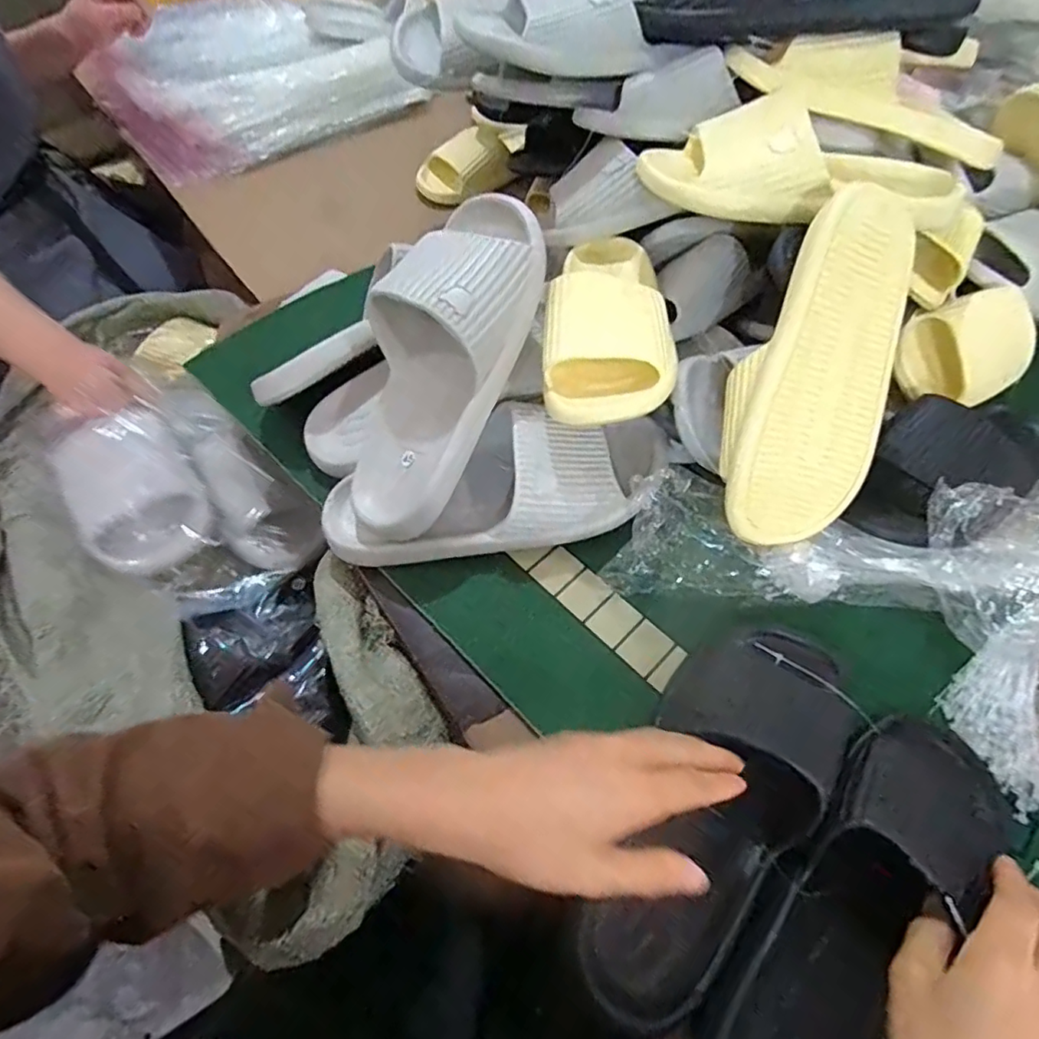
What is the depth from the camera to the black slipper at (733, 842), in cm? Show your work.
Edges: (799, 638), (610, 1027)
Real span across the line of sight ≈ 26.8 cm
Span in pixels = √((799 - 610)² + (1027 - 638)²) = 432 px
Focal length ≈ 590 px
Distance from the camera = focal length × real span / span in pixels = 590 × 26.8 / 432 = 36.6 cm
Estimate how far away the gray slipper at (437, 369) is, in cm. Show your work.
Edges: (518, 200), (366, 534)
Real span across the line of sight ≈ 28.3 cm
Span in pixels = √((518 - 366)² + (534 - 200)²) = 367 px
Distance from the camera = focal length × real span / span in pixels = 590 × 28.3 / 367 = 45.5 cm
